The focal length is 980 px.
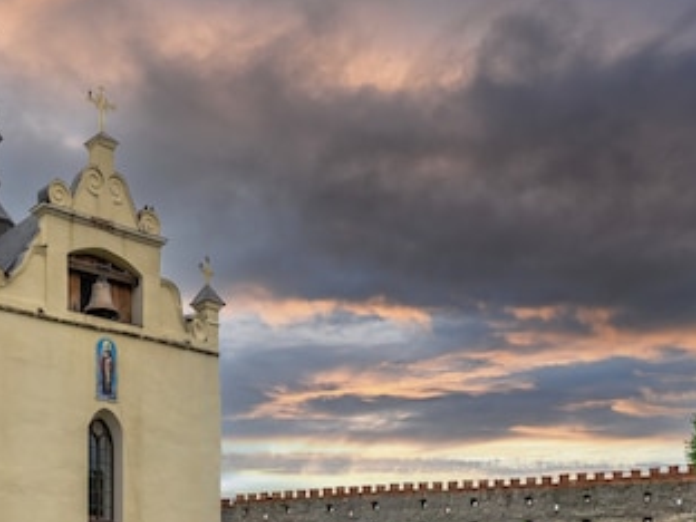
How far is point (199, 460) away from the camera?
2790cm

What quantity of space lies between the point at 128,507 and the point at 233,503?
35.0m

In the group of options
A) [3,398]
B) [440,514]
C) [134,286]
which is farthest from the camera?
[440,514]

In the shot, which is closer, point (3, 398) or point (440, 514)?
point (3, 398)

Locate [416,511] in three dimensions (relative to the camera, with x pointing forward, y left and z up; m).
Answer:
(53.50, -3.67, -13.72)

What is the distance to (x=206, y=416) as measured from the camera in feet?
92.8

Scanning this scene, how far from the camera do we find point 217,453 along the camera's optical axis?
93.0 ft

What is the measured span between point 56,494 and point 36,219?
289 inches

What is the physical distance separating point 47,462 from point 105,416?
238 centimetres

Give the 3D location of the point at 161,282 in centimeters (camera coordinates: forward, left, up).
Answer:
(2805, 540, -61)

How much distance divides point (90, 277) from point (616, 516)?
3180 centimetres

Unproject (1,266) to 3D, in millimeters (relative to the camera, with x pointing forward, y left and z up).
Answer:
(26512, 9624, -142)

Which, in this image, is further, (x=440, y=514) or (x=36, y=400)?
(x=440, y=514)

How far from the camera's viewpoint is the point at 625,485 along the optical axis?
1906 inches

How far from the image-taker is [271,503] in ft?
192

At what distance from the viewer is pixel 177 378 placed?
27.7 meters

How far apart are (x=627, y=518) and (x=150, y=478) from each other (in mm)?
29336

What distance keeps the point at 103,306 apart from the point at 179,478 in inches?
214

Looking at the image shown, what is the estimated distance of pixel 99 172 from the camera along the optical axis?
2710 centimetres

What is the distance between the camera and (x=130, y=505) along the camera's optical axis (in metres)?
25.8

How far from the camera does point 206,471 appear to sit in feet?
91.8

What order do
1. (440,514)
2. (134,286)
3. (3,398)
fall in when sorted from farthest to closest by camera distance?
1. (440,514)
2. (134,286)
3. (3,398)
